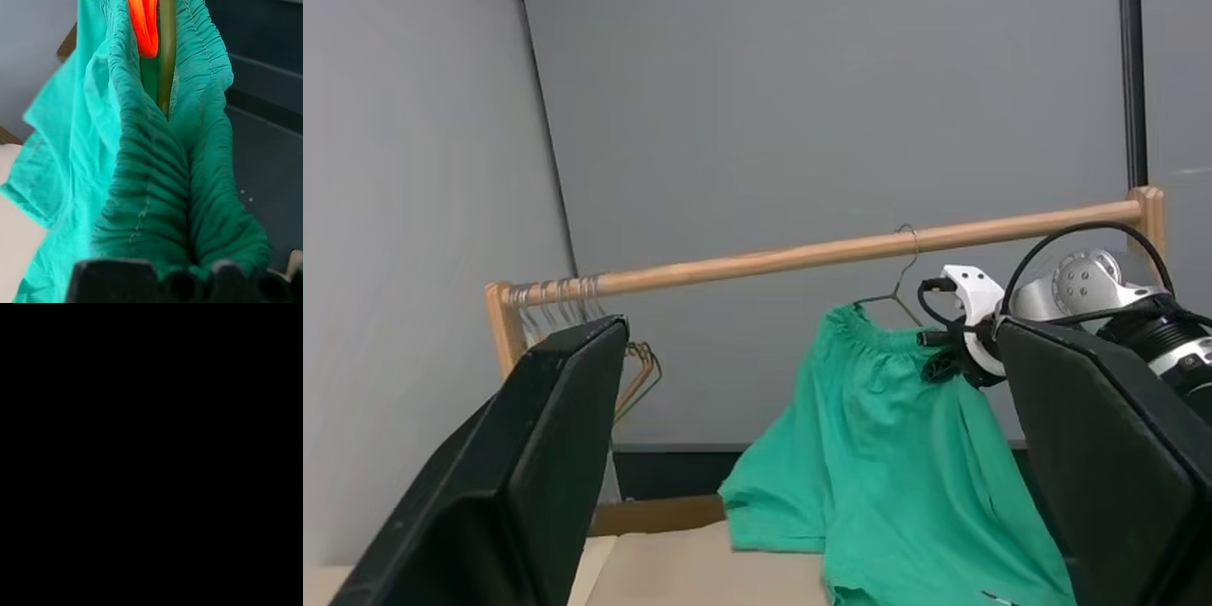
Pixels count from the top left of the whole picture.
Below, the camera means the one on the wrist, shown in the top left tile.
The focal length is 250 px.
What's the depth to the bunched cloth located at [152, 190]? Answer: about 90 mm
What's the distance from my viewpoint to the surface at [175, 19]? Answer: about 125 mm
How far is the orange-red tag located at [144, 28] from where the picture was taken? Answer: about 124 mm
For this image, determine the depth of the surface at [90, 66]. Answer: about 162 mm
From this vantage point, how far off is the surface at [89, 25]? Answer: about 174 mm
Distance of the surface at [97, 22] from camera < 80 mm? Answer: no
